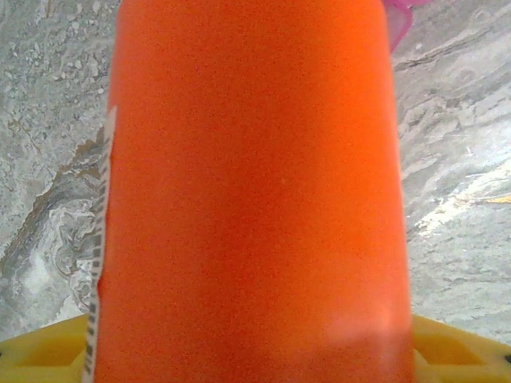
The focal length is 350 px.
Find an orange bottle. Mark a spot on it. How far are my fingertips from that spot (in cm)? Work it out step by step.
Where the fingertips would meet: at (250, 319), depth ~ 9.3 cm
Orange bottle: at (250, 196), depth ~ 5.3 cm
Ahead = object depth - fingertip depth = 5.3 - 9.3 = -4.0 cm
Right of the fingertips ~ -0.1 cm
Down from the fingertips ~ -3.4 cm
Distance = sqrt(ahead**2 + right**2 + down**2) = sqrt((-4.0)**2 + (-0.1)**2 + (-3.4)**2) = 5.3 cm
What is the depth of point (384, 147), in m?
0.06
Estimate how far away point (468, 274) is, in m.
0.13
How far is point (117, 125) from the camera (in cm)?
6.2
